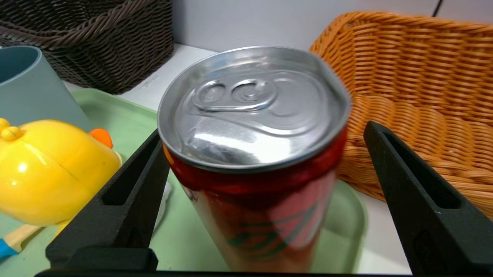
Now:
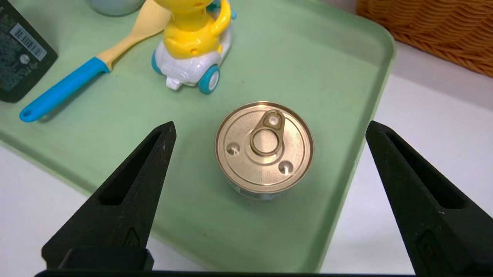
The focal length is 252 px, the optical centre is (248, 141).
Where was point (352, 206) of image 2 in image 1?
out of view
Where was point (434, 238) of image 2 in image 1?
on the gripper
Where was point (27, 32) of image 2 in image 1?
out of view
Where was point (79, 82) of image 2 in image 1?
out of view
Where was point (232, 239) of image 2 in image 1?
out of view
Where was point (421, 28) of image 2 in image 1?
hidden
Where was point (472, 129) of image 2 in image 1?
out of view
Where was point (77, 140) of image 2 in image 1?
out of view
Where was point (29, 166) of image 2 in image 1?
out of view
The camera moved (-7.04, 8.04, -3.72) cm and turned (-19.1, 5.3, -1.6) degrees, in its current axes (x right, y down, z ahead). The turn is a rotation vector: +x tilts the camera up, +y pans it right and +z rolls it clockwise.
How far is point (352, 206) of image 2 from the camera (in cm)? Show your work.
In image 1: out of view, so can't triangulate
Depth ≈ 19.9 cm
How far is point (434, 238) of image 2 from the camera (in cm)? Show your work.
In image 1: it moves with the camera, so can't triangulate
Depth ≈ 7.6 cm
